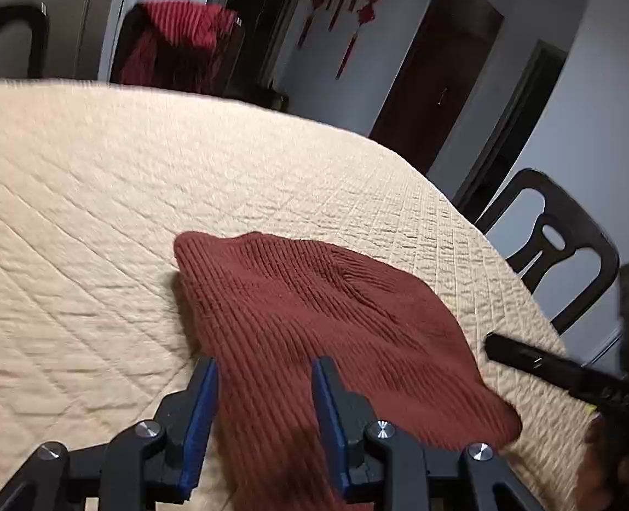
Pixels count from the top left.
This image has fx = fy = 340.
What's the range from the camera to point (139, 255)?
8.4 inches from the camera.

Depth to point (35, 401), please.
Point (35, 401) sits about 4.3 inches away.

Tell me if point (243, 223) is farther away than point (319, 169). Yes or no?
No.

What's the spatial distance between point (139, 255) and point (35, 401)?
roughly 5.0 inches

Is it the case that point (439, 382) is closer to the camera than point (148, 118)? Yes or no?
Yes.

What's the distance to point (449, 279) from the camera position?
Its depth is about 14.8 inches.

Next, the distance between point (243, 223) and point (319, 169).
Close to 8.0 inches.

